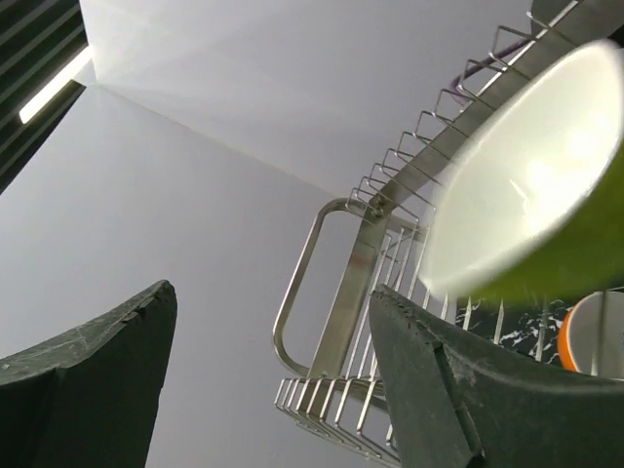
(1) Quick one: the point at (416, 410) or the point at (280, 211), which is farther out from the camera?
Solution: The point at (280, 211)
(2) If you measured from the camera, would the point at (189, 144) or the point at (445, 236) be closer?
Solution: The point at (445, 236)
(3) Of the two, the point at (234, 425) and the point at (486, 358), which is closest to the camera?
Solution: The point at (486, 358)
(4) How far into the scene is the point at (355, 65), counting from the camera?
Solution: About 75 centimetres
(5) The point at (416, 410) to the point at (445, 236), how far?
Solution: About 14 centimetres
(6) Give me the direct distance from the point at (280, 211) to the point at (234, 425).
Solution: About 47 centimetres
